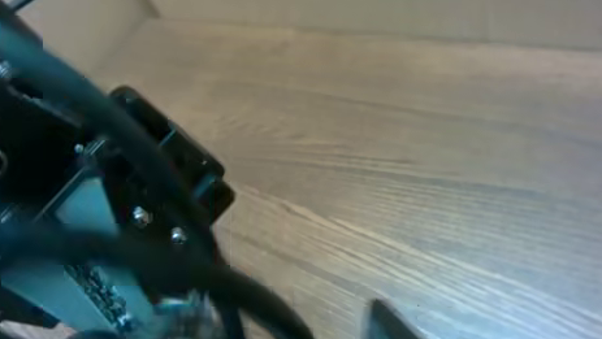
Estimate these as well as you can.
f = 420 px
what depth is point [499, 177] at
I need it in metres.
0.548
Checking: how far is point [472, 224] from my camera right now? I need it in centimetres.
52.3
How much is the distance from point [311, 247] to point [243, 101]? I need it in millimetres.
348
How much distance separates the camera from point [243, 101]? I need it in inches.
31.5
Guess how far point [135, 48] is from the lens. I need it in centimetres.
106.0
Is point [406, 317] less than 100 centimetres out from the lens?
Yes
